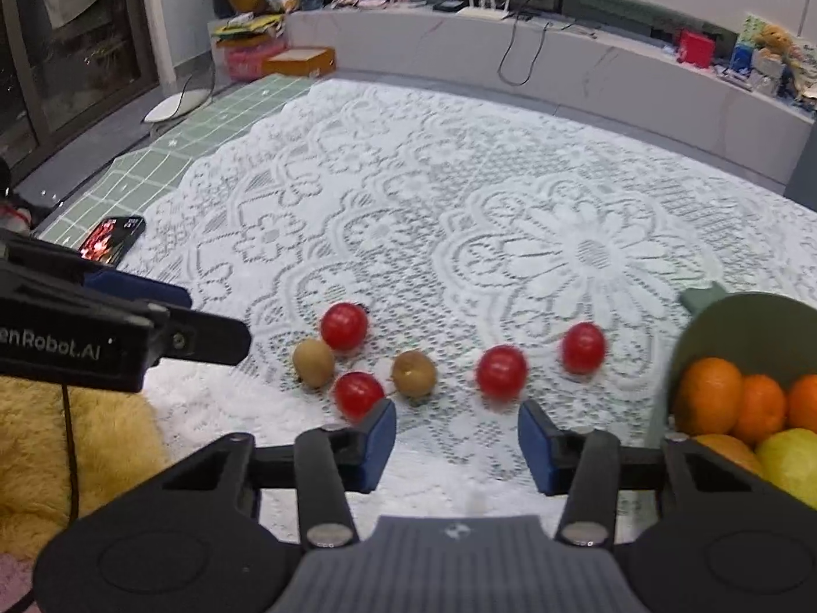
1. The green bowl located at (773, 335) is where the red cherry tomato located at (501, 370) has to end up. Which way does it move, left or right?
right
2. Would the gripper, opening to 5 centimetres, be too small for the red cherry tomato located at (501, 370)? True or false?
False
